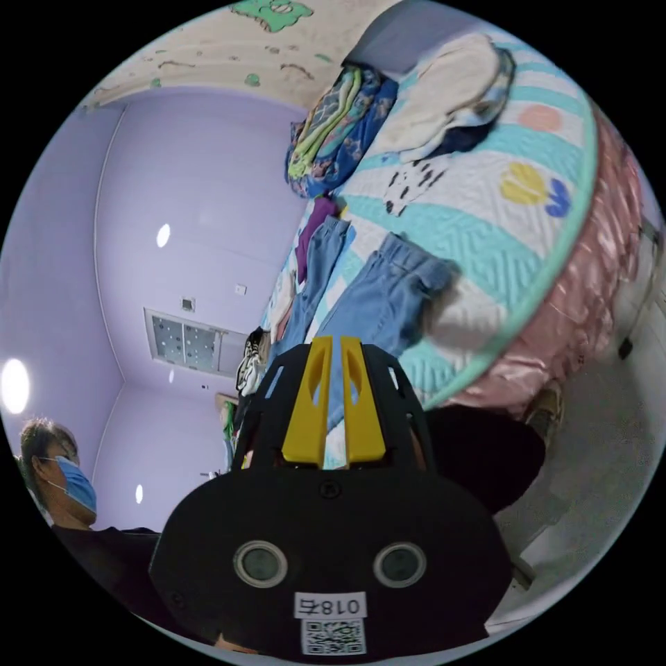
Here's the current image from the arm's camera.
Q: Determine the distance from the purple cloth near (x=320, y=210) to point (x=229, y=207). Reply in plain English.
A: In the real scene, the purple cloth near (x=320, y=210) and point (x=229, y=207) are separated by 1.44 m, point to point.
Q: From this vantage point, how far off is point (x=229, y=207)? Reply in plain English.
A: Point (x=229, y=207) lies at roughly 1.48 m from the camera.
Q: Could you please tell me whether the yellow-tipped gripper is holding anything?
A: No, the gripper does not appear to be holding anything.
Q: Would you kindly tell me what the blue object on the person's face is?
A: It is a face mask.
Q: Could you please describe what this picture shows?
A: A fisheye view from a black gripper with yellow fingers shows clothes, including denim items, laid out on a bed with a teal and white patterned cover in a room with pale purple surfaces, with a masked person at the lower left.
